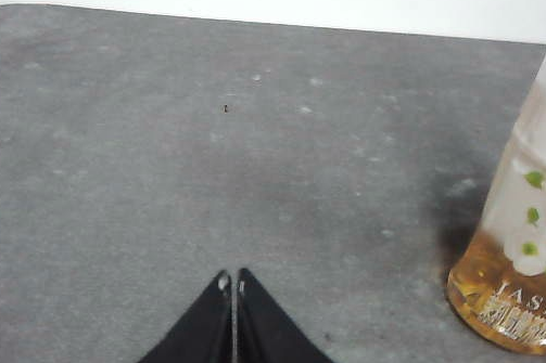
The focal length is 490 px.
Prompt: how far ahead of the gripper tips is the jasmine bottle at [532, 231] along its axis
Tell me briefly.
Response: Around 79mm forward.

Prompt: Give me the side offset to the jasmine bottle at [532, 231], measured from the fingertips. Tell me briefly.
Response: About 123mm to the right.

